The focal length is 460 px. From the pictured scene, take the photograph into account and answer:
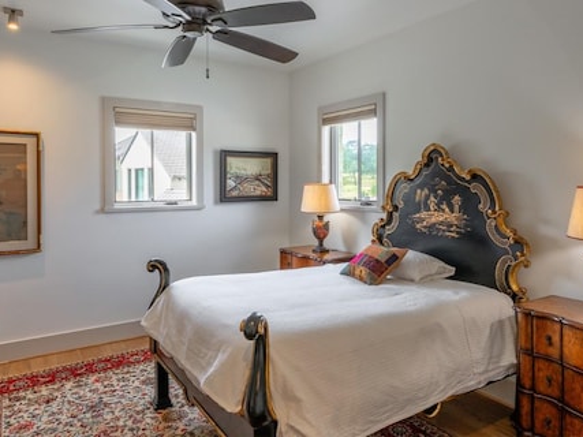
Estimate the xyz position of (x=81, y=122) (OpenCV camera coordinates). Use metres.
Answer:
(-1.87, -0.86, 4.12)

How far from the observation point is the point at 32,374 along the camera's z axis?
141 inches

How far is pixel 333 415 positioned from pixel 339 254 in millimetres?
2448

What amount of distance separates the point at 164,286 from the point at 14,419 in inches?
47.9

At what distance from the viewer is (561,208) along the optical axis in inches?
110

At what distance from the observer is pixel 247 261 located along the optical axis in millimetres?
5160

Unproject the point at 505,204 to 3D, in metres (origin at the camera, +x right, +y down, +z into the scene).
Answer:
(1.45, -0.10, 3.11)

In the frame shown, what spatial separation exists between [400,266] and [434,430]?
106cm

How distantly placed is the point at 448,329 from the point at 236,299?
1160mm

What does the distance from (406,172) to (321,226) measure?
1045 millimetres

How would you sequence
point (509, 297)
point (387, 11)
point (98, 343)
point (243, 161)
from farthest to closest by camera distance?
1. point (243, 161)
2. point (98, 343)
3. point (387, 11)
4. point (509, 297)

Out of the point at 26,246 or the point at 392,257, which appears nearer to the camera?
the point at 392,257

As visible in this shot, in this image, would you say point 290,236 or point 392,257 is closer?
point 392,257

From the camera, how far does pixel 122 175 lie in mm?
4501

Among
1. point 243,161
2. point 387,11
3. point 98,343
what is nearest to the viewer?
point 387,11

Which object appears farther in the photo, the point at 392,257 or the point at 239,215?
the point at 239,215

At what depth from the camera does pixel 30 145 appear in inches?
153

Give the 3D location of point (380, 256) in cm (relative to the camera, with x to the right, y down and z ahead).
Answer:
(64, 27, 330)

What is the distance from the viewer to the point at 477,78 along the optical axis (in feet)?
10.7

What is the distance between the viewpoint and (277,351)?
1.95 metres

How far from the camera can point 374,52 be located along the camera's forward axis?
4.10 m

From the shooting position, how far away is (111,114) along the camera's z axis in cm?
423

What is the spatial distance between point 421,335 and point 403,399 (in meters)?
0.33
